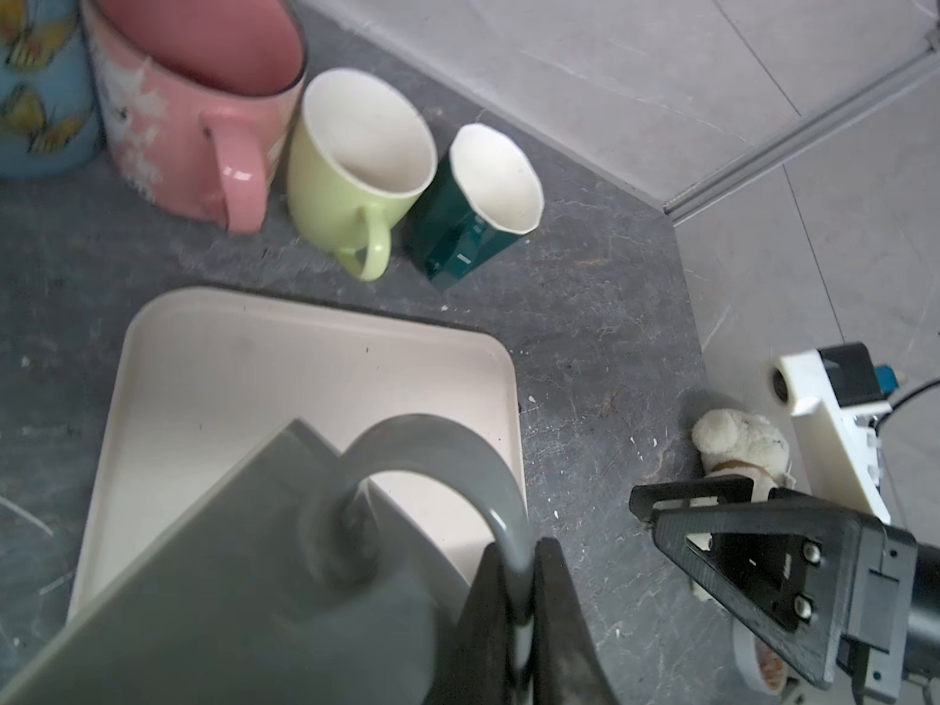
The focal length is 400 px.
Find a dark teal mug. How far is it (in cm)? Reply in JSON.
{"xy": [466, 207], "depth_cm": 28.3}
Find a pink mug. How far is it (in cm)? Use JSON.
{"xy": [234, 61], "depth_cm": 24.2}
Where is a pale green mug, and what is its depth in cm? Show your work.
Pixel: (350, 195)
Opposite edges: (312, 242), (393, 87)
Size in pixels = √((393 - 312)² + (242 - 87)²) = 175 px
Actual size ≈ 11.6 cm
Depth = focal length × actual size / size in pixels = 400 × 11.6 / 175 = 26.5 cm
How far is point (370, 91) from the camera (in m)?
0.268
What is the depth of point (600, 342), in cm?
50.9
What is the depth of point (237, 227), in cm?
21.0
